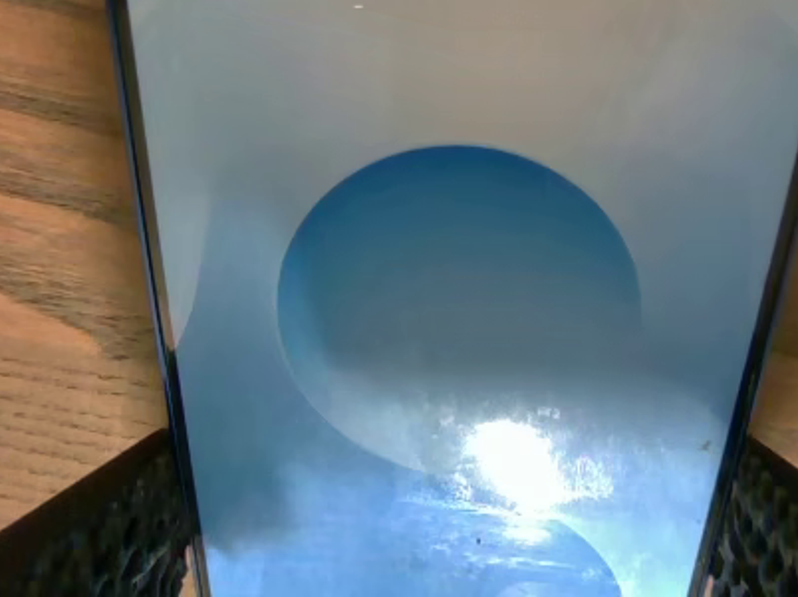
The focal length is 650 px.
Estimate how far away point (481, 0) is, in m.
0.064
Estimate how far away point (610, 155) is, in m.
0.070
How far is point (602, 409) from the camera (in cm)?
8.3
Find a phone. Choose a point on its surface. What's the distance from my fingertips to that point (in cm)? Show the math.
Where the fingertips would meet: at (453, 468), depth ≈ 9.5 cm
Phone: at (479, 82), depth ≈ 6.7 cm
Ahead = object depth − fingertip depth = 6.7 − 9.5 = -2.8 cm
Right of the fingertips ≈ 0.3 cm
Down from the fingertips ≈ -5.0 cm
Straight-line distance = √(ahead² + right² + down²) = √((-2.8)² + 0.3² + (-5.0)²) = 5.7 cm
